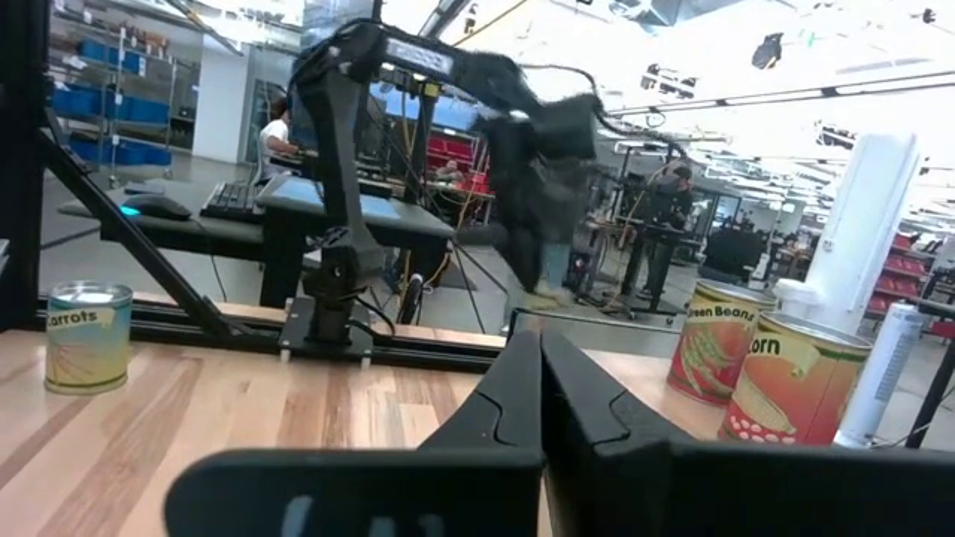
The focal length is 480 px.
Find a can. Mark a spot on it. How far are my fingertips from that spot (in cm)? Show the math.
Where the fingertips would meet: pixel (529, 351), depth ≈ 10.9 cm
Can: pixel (87, 305), depth ≈ 47.6 cm
Ahead = object depth - fingertip depth = 47.6 - 10.9 = 36.7 cm
Right of the fingertips ≈ -40.4 cm
Down from the fingertips ≈ 1.7 cm
Straight-line distance = sqrt(ahead^2 + right^2 + down^2) = sqrt(36.7^2 + (-40.4)^2 + 1.7^2) = 54.6 cm
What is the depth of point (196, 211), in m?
1.18
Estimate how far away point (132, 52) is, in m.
4.52
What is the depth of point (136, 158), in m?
4.66
